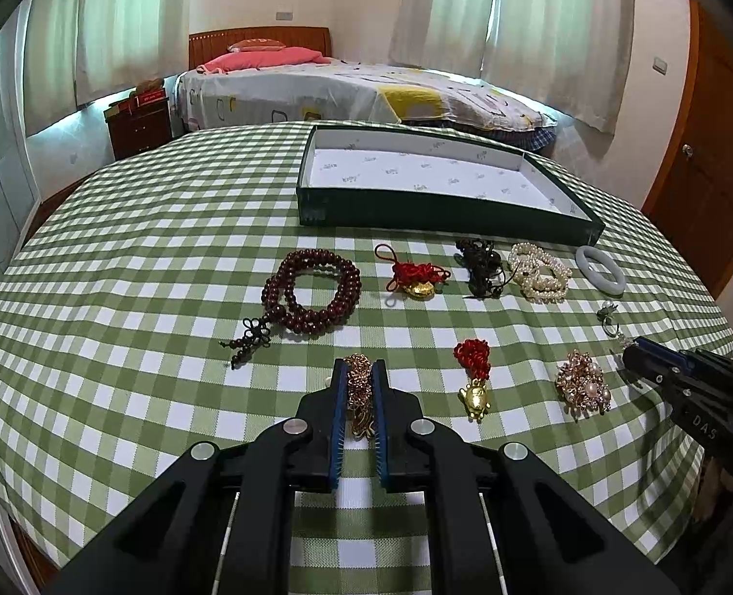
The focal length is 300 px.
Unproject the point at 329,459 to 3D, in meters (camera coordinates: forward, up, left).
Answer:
(0.070, -0.043, 0.010)

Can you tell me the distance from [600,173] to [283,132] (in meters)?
1.775

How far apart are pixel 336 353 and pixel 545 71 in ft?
6.244

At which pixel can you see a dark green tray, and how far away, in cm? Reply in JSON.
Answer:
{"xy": [438, 216], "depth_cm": 24.0}

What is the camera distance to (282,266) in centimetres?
18.7

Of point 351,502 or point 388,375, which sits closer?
point 351,502

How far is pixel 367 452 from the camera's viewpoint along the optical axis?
122mm

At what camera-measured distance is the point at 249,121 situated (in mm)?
931

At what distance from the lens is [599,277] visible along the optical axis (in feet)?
0.733

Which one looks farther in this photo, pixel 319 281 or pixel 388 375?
pixel 319 281

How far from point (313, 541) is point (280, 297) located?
0.457 ft

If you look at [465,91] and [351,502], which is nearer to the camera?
[351,502]

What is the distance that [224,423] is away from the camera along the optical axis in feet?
0.404

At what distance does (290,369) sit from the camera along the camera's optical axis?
0.149 metres

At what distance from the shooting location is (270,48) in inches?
60.56

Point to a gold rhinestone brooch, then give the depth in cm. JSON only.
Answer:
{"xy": [359, 395], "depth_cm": 12.3}

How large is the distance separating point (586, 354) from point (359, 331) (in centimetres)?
15.5

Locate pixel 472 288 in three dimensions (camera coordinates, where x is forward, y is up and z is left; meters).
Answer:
(0.203, 0.006, -0.075)

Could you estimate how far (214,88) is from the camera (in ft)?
3.494
